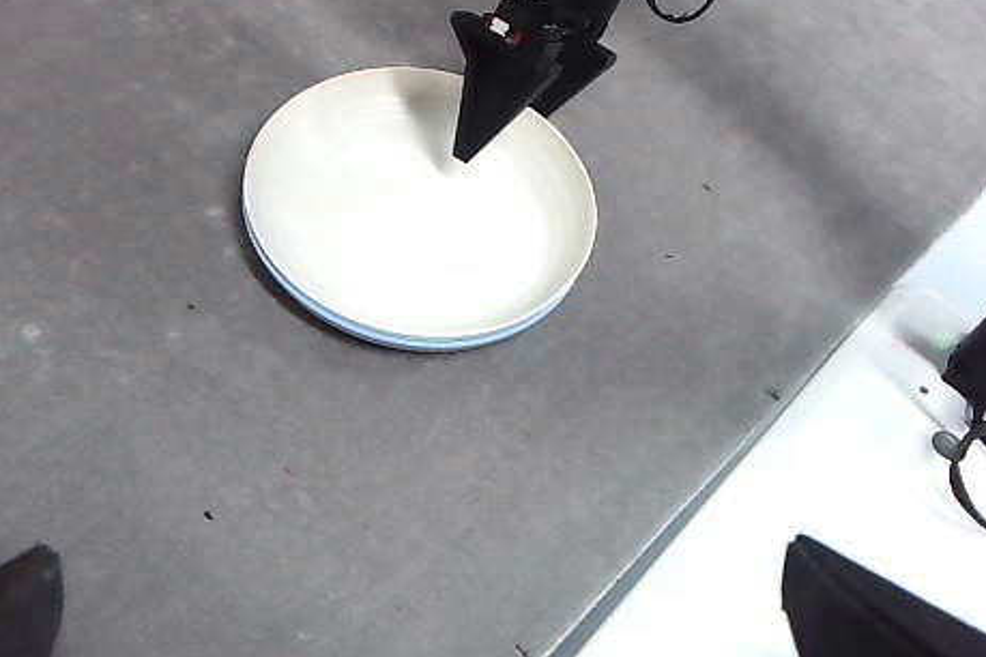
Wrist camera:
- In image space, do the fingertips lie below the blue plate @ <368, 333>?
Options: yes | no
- yes
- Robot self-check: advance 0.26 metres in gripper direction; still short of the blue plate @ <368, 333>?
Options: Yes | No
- Yes
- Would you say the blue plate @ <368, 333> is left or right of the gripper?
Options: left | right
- left
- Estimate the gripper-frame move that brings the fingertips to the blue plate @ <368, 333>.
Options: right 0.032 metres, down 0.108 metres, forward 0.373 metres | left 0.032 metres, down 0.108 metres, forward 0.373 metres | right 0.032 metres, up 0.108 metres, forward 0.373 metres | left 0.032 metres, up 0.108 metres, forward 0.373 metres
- left 0.032 metres, down 0.108 metres, forward 0.373 metres
